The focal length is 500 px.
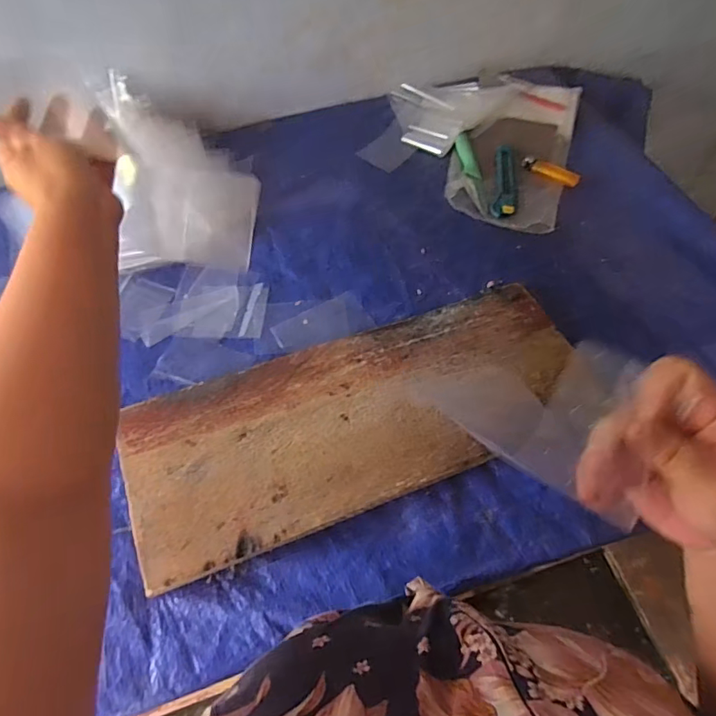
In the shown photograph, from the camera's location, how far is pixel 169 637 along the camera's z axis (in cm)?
41.7

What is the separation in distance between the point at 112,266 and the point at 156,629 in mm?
306

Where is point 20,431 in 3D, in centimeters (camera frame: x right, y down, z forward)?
(-18.0, 3.9, 26.0)

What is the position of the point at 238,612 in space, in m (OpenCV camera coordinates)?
(-0.104, 0.220, 0.426)

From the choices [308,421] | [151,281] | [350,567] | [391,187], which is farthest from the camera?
[391,187]

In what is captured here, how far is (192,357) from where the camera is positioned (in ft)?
1.832

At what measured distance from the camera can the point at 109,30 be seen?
0.604 m

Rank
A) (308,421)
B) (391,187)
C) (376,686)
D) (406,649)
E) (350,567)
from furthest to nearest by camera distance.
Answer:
(391,187) > (308,421) > (350,567) > (406,649) > (376,686)

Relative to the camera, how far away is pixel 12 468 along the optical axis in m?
0.246

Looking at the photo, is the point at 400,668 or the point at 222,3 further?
the point at 222,3

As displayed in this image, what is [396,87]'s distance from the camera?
78.8 cm

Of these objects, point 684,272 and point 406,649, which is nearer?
point 406,649

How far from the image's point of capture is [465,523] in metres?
0.474

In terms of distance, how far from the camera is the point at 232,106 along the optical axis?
72.2 centimetres

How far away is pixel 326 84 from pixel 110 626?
740mm

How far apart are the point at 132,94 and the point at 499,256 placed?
21.19 inches

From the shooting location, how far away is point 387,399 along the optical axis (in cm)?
51.4

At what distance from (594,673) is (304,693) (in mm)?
149

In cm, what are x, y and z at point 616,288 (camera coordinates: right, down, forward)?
(32.2, -8.7, 63.2)

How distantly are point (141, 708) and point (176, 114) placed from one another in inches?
27.72

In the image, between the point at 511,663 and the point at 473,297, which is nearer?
the point at 511,663

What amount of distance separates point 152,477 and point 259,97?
1.847 ft

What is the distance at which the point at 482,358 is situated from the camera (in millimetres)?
540
